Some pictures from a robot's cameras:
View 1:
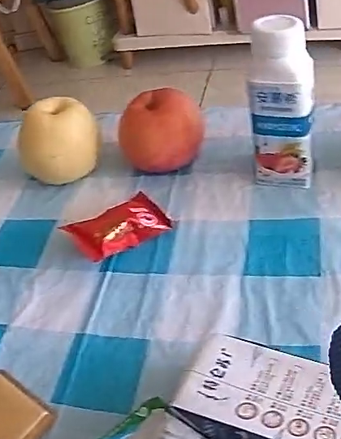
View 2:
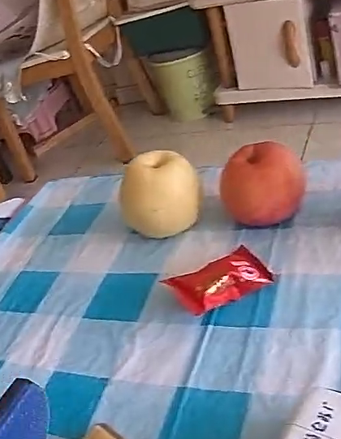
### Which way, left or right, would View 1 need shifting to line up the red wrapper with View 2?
Right.

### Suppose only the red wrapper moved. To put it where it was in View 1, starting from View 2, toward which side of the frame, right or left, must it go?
Left.

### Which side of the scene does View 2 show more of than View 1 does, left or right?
Left.

